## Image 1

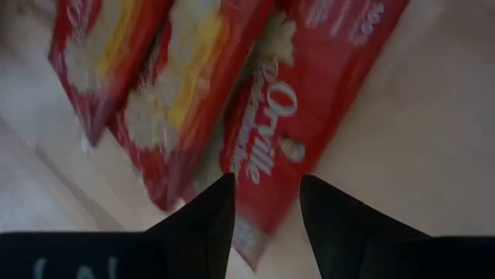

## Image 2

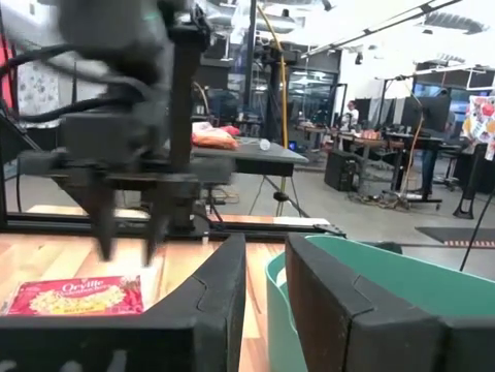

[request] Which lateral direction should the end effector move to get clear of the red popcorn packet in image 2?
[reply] right
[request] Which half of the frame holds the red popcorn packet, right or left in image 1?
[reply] right
